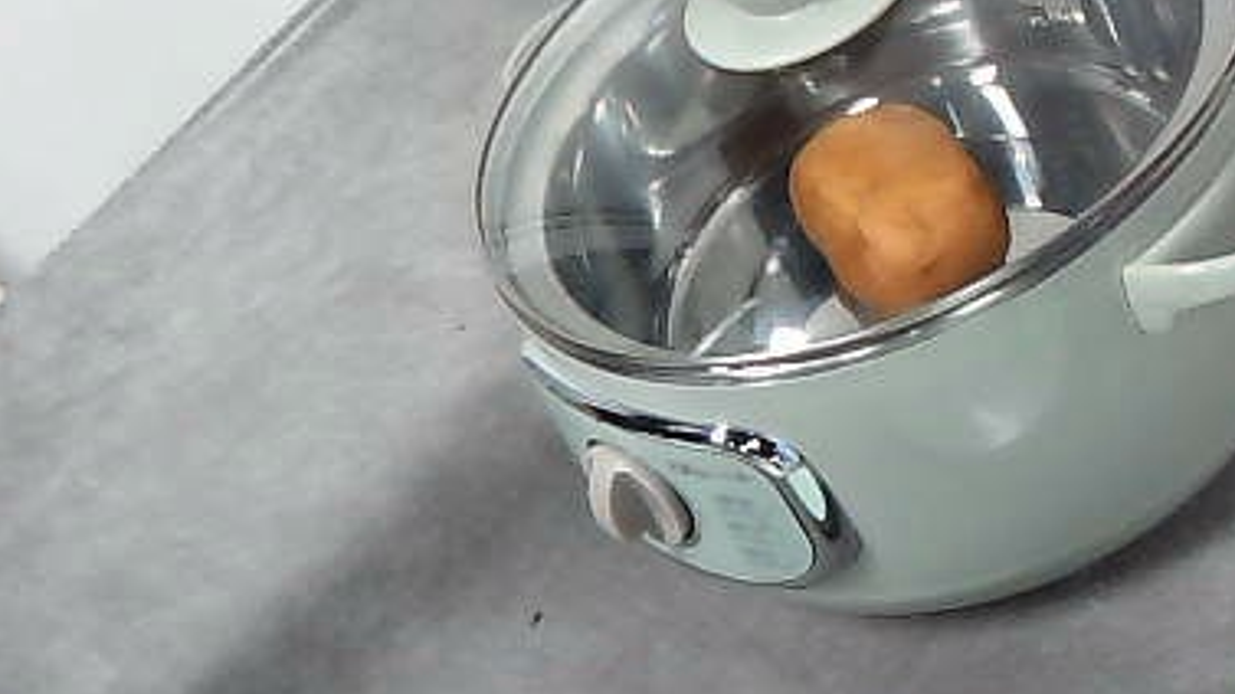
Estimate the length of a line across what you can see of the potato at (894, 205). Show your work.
True size ≈ 5.5 cm
Edge pixels: (821, 251), (972, 158)
Apparent size = √((972 − 821)² + (251 − 158)²) = 177 px
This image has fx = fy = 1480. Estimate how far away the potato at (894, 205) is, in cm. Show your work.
Depth = focal length × true size ÷ apparent size = 1480 × 5.5 ÷ 177 = 46.0 cm
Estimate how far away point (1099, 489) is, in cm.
40.8
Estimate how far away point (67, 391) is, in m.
0.76
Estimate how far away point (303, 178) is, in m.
0.80
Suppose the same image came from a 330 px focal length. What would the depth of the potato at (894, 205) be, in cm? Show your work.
Depth = focal length × true size ÷ apparent size = 330 × 5.5 ÷ 177 = 10.3 cm
